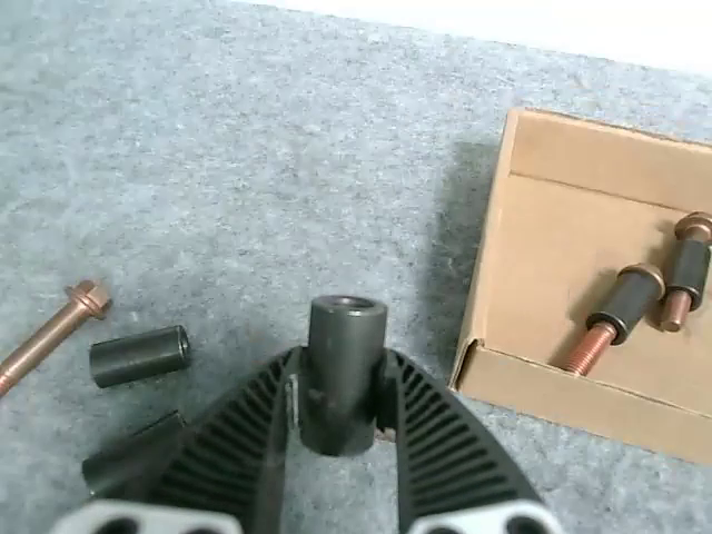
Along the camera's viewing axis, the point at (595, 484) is 18.1 cm out.
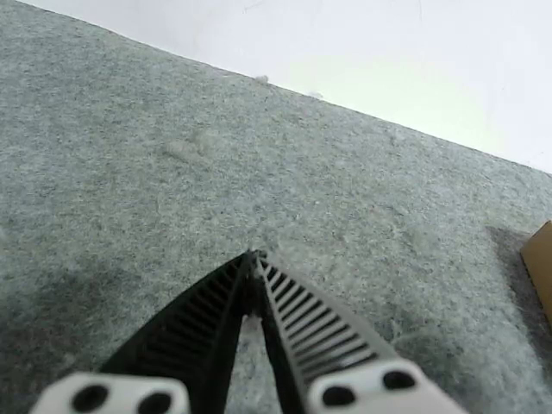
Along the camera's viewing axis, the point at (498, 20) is 37.1 cm out.
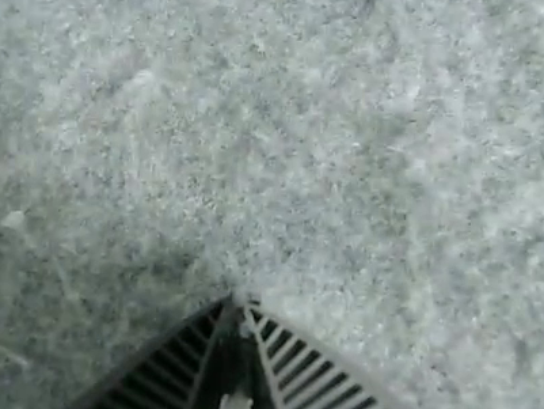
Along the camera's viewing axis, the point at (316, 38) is 16.0 cm out.
